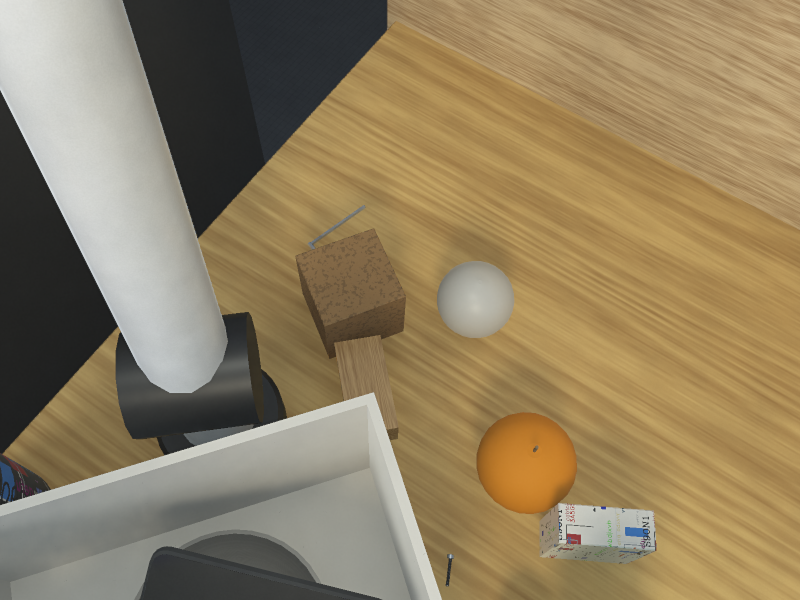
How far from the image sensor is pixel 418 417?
0.664 m

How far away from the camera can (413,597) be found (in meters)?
0.566

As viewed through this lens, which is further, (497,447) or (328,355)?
(328,355)

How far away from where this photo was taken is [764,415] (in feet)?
2.207

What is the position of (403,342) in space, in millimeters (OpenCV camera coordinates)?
(3, 38, 694)

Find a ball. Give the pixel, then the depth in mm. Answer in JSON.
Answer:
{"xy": [475, 299], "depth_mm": 643}

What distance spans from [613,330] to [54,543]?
1.581 feet

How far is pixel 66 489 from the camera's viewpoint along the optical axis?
46.4 cm

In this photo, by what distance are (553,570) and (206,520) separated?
27.6 cm

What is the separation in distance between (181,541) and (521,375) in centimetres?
31.1

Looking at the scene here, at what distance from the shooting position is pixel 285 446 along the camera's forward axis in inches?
20.26

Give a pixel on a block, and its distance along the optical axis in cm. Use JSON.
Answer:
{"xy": [367, 376], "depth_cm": 64.3}

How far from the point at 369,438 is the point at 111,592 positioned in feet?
0.781

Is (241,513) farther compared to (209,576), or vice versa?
(241,513)

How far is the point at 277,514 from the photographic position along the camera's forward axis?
62.4 cm

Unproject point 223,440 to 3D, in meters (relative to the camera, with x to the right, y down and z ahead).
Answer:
(-0.108, 0.086, 0.479)

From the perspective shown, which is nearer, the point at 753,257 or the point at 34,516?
the point at 34,516

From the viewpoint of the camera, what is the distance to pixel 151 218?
38.7cm

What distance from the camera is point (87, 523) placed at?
52.6 cm
